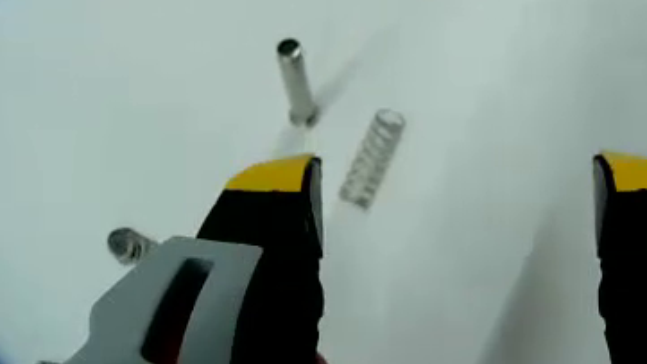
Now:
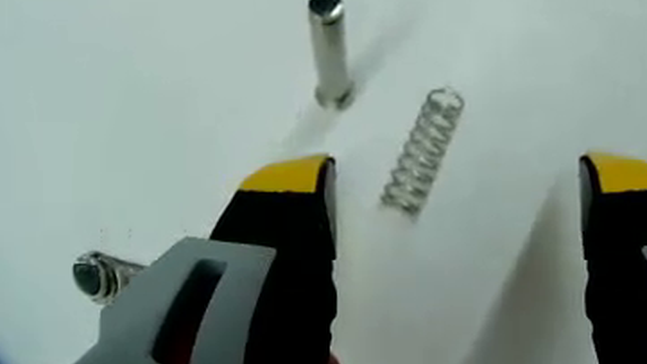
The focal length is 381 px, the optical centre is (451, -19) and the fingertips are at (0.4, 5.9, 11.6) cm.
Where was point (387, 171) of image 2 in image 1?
[343, 173]
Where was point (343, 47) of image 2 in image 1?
[306, 80]
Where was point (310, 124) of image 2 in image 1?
[287, 139]
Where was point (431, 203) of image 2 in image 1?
[379, 198]
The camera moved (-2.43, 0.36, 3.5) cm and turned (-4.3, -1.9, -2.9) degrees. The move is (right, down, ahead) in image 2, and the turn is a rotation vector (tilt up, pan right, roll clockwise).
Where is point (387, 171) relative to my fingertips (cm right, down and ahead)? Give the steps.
Same point in image 1: (343, 173)
Lens distortion: too large to triangulate
Depth by eye ≈ 13.4 cm
Right of the camera ≈ -2.5 cm
Down from the camera ≈ 7.4 cm
Offset = (right, down, depth) - fingertips = (-2.5, 7.4, 13.4) - (0.4, 5.9, 11.6) = (-2.9, 1.5, 1.8) cm
Between the fingers? no
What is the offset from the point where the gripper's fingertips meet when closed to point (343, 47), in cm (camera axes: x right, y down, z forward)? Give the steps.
Same point in image 1: (306, 80)
Lens distortion: too large to triangulate
Depth by eye ≈ 12.8 cm
Right of the camera ≈ -3.8 cm
Down from the camera ≈ 2.3 cm
Offset = (right, down, depth) - fingertips = (-3.8, 2.3, 12.8) - (0.4, 5.9, 11.6) = (-4.2, -3.6, 1.2) cm
Between the fingers? no
